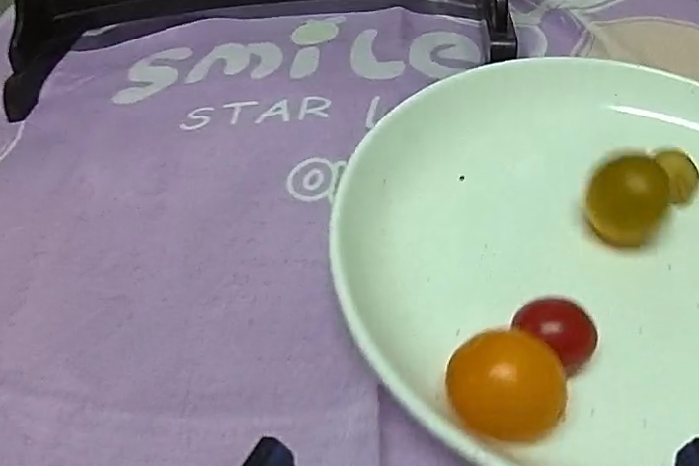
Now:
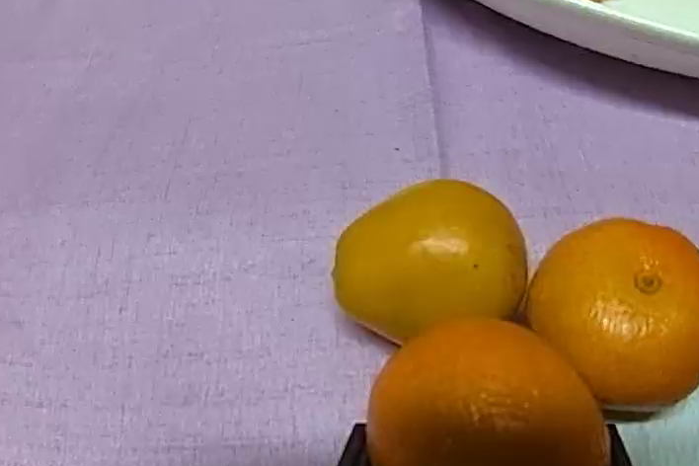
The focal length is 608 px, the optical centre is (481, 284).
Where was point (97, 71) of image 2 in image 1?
[70, 432]
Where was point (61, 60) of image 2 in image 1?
[35, 401]
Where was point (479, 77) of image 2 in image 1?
out of view
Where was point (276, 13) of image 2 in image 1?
[236, 387]
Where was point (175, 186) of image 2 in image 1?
out of view
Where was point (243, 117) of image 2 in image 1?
out of view
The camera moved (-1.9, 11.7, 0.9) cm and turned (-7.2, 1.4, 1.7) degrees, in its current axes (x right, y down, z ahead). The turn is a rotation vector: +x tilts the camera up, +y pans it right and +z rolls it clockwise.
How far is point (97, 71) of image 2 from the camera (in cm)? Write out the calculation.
Same point in image 1: (70, 432)
Lens distortion: too large to triangulate
Depth: about 18.3 cm
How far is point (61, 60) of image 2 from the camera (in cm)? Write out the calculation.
Same point in image 1: (35, 401)
Lens distortion: too large to triangulate
Depth: about 18.6 cm
